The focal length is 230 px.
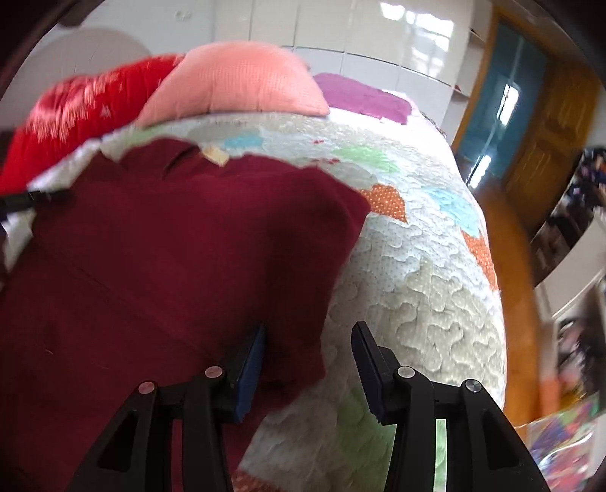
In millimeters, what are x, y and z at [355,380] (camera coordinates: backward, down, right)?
(-121, 63, 30)

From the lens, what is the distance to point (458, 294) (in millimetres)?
165

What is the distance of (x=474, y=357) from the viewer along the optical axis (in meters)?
0.13

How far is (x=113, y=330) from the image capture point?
0.363ft

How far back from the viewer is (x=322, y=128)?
1.182 ft

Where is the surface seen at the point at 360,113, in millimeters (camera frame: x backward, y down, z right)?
(-483, -393, 141)

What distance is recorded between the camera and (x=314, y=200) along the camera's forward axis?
0.503 ft

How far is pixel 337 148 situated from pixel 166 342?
31.3 centimetres

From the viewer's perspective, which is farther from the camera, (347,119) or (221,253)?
(347,119)

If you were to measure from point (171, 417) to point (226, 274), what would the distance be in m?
0.09

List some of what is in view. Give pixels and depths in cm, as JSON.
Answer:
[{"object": "purple cloth", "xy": [363, 96], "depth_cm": 52.2}]

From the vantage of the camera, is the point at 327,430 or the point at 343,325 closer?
the point at 327,430

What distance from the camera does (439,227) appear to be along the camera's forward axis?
218mm

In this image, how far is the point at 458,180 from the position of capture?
1.060 feet

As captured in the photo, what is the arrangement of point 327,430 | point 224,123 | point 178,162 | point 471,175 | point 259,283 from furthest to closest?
1. point 471,175
2. point 224,123
3. point 178,162
4. point 259,283
5. point 327,430

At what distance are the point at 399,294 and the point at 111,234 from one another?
0.23 m

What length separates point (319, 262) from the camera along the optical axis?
0.446ft

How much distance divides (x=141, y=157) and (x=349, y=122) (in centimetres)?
39.0
